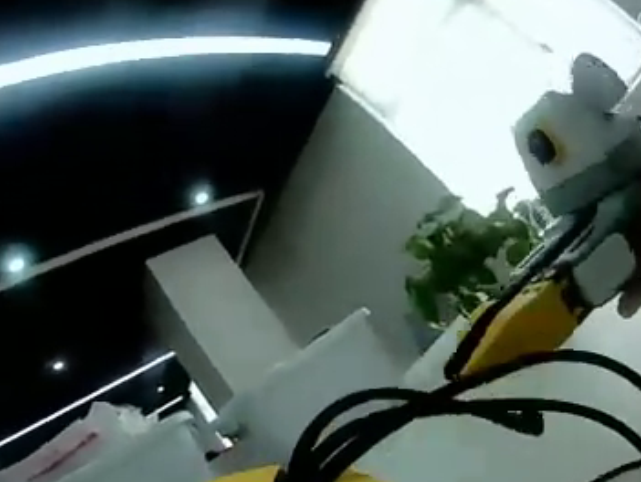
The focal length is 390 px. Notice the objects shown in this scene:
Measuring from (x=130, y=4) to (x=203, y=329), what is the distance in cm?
237.0

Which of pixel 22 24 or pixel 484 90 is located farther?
pixel 484 90

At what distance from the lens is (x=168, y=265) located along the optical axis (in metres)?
3.12

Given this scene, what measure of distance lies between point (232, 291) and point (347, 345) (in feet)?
8.39

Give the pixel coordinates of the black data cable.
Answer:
(612, 471)

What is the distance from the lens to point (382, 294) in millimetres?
3384

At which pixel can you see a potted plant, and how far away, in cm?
[473, 251], 87.9 cm

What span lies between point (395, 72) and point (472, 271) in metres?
2.21

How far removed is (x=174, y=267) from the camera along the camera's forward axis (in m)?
3.14

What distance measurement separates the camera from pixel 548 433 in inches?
10.03

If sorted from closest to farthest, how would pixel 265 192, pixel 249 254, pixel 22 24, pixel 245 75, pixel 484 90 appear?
pixel 22 24
pixel 484 90
pixel 245 75
pixel 265 192
pixel 249 254

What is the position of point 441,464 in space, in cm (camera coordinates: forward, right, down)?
(36.9, 14.2, 24.9)

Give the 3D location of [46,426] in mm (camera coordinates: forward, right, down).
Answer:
(3696, -3613, 2376)

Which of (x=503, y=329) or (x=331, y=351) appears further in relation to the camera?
(x=331, y=351)

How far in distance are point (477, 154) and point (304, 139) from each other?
1751 mm

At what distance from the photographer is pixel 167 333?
3.23 meters

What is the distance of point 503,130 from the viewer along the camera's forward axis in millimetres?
2259

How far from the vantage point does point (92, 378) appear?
401.6 centimetres

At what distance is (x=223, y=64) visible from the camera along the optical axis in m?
2.43
